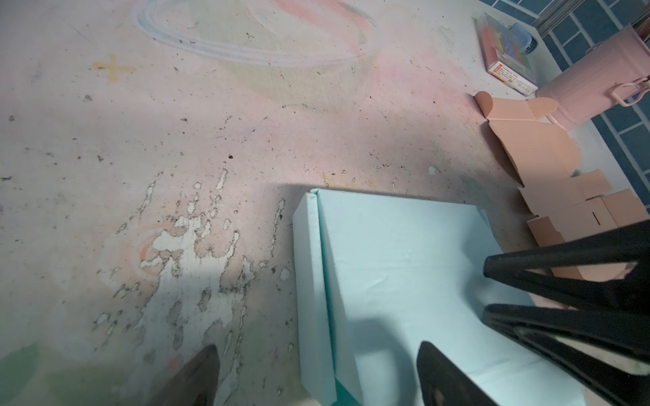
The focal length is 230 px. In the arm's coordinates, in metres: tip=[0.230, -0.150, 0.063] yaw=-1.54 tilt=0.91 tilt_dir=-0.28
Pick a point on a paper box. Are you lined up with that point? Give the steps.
Paper box: pixel (393, 285)
Where the gripper would land if lowered vertically: (280, 343)
Gap right in the picture ≈ 0.045 m
Gap up in the picture ≈ 0.028 m
Picture right, in the arm's axes = (cos(yaw), sin(yaw)) = (cos(-1.54), sin(-1.54)) = (0.031, -1.000)
Picture up, in the arm's axes = (-sin(yaw), cos(yaw)) = (1.000, 0.031)
Move = gap right · picture right + gap up · picture up = 0.045 · (0.031, -1.000) + 0.028 · (1.000, 0.031) = (0.029, -0.044) m
Goal = tip + move = (0.230, -0.150) + (0.029, -0.044) = (0.259, -0.194) m
Length of the move = √(0.029² + (-0.044)²) = 0.053 m
Lined up (within 0.02 m)? 0.053 ≥ 0.02, so no
